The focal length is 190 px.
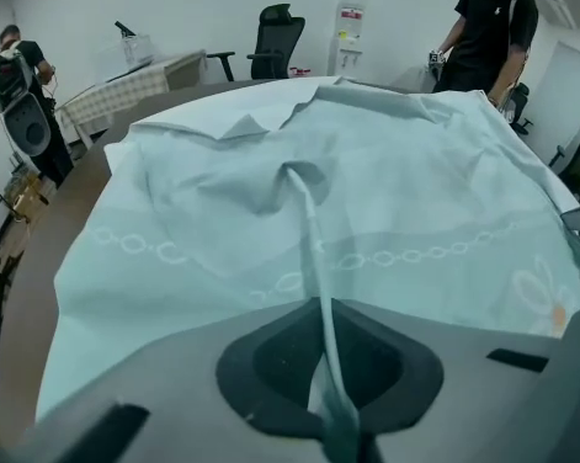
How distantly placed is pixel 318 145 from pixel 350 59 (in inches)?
78.43

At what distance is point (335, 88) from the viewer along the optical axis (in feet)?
0.92

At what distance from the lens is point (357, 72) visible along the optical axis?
4.649 ft

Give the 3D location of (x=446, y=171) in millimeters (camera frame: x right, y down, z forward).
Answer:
(209, -77, 188)

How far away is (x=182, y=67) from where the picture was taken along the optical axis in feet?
3.53

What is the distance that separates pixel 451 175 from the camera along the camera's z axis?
18.4 centimetres

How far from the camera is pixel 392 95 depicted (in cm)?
25.0

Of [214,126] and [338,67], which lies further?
[338,67]

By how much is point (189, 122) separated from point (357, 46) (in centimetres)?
202.4

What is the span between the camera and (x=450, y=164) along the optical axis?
0.631 ft

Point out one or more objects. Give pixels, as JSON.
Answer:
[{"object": "tablecloth", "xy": [312, 234]}]

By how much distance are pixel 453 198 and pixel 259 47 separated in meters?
1.83

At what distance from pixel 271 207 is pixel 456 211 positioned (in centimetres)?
20.5

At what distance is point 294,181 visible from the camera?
0.14 meters

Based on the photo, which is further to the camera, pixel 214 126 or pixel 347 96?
pixel 347 96

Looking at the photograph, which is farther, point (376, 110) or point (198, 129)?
point (376, 110)

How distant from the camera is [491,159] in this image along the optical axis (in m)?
0.20

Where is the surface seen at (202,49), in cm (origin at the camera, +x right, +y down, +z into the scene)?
(-95.6, -173.3, 128.2)
